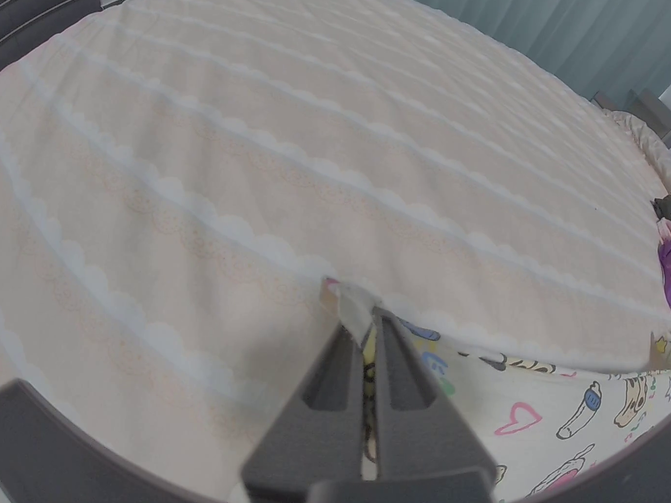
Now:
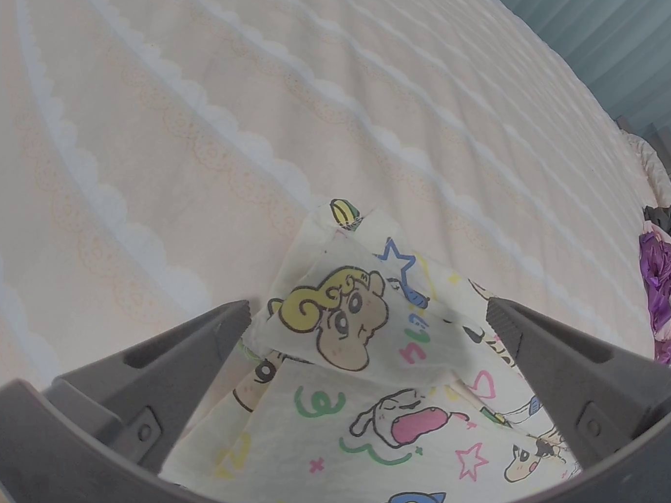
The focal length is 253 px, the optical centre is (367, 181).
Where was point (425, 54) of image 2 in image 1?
[328, 169]
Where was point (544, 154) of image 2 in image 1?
[532, 246]
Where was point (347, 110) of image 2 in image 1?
[191, 374]
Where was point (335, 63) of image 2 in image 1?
[169, 278]
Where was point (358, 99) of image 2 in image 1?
[206, 342]
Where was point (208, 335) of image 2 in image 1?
on the gripper
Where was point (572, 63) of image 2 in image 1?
[536, 54]
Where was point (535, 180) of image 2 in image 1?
[523, 312]
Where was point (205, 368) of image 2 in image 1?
on the gripper
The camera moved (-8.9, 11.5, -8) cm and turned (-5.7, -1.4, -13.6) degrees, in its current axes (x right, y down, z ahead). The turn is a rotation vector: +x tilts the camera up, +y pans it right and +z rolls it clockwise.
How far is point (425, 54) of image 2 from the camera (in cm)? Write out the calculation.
Same point in image 1: (328, 169)
Lens distortion: too large to triangulate
Depth by eye: about 27.6 cm
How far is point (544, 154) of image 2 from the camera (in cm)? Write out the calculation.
Same point in image 1: (532, 246)
Lens distortion: too large to triangulate
Depth by eye: about 29.6 cm
